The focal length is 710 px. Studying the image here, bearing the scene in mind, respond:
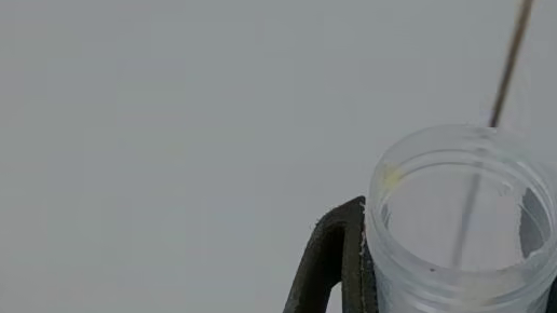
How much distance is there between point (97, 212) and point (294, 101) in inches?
6.20

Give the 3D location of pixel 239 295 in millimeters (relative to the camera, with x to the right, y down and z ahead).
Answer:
(-24, 89, 453)

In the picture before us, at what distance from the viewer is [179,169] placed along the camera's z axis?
1.397 ft

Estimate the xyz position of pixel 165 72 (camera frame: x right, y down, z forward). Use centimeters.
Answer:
(-5.8, -4.3, 40.1)

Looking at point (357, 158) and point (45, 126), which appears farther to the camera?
point (45, 126)

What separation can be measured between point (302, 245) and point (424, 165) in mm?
263

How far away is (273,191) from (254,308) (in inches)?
3.51

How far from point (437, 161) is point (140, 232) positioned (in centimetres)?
32.2

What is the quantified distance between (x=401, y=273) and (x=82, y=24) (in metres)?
0.307

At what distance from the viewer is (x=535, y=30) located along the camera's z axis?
0.322m

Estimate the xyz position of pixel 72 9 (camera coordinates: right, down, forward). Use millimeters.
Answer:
(-104, -75, 403)

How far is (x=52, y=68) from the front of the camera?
424mm

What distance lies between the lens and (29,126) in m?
0.448

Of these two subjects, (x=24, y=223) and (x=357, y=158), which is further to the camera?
(x=24, y=223)

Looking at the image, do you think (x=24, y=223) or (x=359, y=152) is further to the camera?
(x=24, y=223)

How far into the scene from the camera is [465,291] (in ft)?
0.447

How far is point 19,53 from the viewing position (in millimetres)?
427

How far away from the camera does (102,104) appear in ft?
1.389

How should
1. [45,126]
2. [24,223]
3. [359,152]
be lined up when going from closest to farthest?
[359,152] → [45,126] → [24,223]

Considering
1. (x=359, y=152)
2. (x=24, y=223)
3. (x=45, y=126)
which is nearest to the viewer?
(x=359, y=152)

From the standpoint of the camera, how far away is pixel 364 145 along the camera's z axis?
37.8cm

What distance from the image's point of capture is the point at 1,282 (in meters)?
0.519

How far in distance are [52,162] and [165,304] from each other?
11.4 cm
